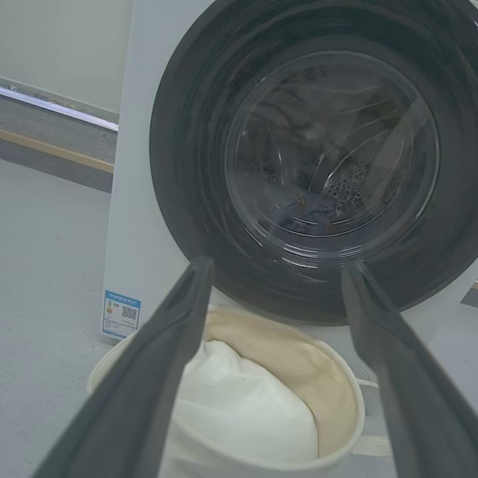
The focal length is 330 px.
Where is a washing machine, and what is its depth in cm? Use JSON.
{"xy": [350, 128], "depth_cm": 46.6}
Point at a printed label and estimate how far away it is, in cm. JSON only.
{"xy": [120, 322], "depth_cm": 63.1}
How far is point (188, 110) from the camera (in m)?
0.417
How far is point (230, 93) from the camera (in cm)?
42.9
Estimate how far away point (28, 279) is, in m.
0.772
